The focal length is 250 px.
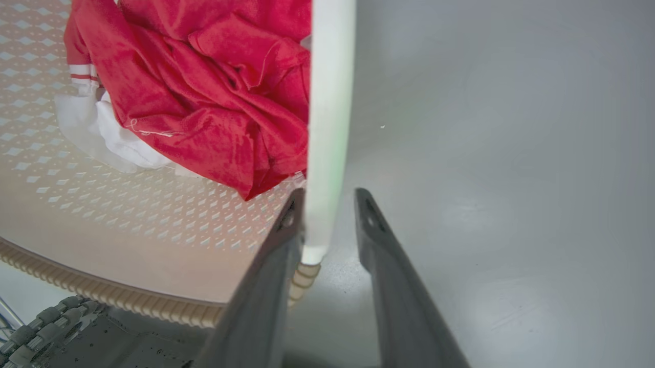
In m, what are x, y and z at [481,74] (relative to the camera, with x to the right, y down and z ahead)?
(0.137, -0.095, 0.221)

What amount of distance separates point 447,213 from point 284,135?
19.5cm

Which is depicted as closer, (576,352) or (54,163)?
(54,163)

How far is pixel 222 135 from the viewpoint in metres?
0.225

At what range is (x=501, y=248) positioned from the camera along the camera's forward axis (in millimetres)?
282

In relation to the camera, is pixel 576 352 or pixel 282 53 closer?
pixel 282 53

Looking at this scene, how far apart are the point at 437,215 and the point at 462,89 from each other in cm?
13.3

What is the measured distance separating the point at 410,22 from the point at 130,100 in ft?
0.809

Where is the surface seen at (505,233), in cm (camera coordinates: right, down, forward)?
(19.7, 5.8, 27.4)

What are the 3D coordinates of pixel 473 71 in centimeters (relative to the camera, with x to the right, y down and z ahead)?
(13.0, -9.7, 22.1)

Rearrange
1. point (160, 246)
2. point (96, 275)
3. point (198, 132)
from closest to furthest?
1. point (96, 275)
2. point (160, 246)
3. point (198, 132)

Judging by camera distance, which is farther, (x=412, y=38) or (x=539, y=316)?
(x=539, y=316)

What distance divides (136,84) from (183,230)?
0.127 metres

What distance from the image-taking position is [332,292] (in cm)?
35.3

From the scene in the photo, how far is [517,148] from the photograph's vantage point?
0.239m

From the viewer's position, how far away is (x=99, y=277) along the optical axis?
0.145 meters

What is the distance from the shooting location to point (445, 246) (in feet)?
0.962

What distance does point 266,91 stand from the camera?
217 mm

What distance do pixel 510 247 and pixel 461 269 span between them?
59mm

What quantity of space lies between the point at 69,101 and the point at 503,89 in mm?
394

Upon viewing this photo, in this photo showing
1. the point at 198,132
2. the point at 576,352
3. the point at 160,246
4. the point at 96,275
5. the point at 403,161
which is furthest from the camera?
the point at 576,352

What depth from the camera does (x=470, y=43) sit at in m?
0.214

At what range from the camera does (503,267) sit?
0.952ft
